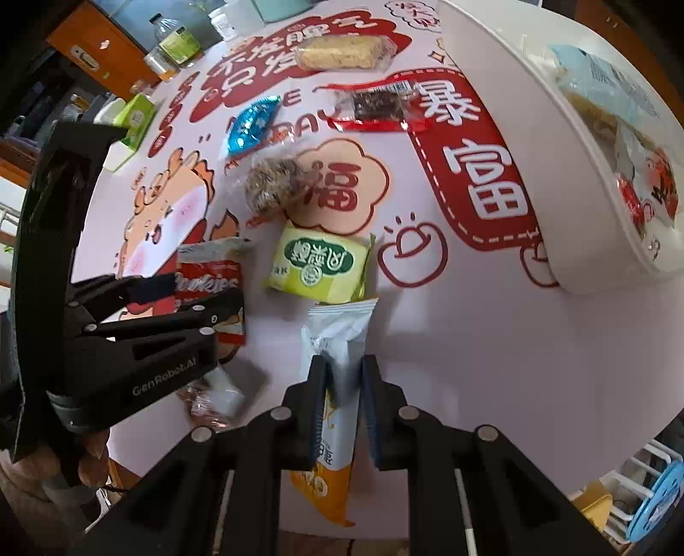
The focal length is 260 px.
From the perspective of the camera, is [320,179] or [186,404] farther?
[320,179]

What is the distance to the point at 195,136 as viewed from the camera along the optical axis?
24.7 cm

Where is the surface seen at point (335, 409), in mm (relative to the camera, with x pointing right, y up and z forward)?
(-3, -52, 111)

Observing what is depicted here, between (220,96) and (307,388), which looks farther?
(220,96)

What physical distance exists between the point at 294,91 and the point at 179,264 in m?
0.214

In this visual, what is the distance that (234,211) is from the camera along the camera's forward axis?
199 millimetres

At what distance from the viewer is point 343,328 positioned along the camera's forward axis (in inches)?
4.64

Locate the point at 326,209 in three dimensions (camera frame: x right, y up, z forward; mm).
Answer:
(-11, 59, 176)

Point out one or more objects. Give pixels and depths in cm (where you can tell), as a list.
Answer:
- blue packet (252, 124): 19.4 cm
- round brown cake (273, 183): 15.4 cm
- yellow bar (337, 53)
- white rack (641, 491)
- white tub (513, 128): 14.4 cm
- green packet (321, 263): 15.0 cm

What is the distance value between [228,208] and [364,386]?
0.603 ft

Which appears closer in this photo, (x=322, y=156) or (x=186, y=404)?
(x=186, y=404)

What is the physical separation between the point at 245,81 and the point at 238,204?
8.90 inches

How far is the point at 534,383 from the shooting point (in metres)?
0.122

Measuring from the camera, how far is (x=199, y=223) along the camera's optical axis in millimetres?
208

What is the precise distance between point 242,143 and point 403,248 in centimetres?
17.2

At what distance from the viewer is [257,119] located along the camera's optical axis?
195 mm

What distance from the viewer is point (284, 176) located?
15.3 cm

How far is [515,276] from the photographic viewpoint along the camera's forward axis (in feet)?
0.450
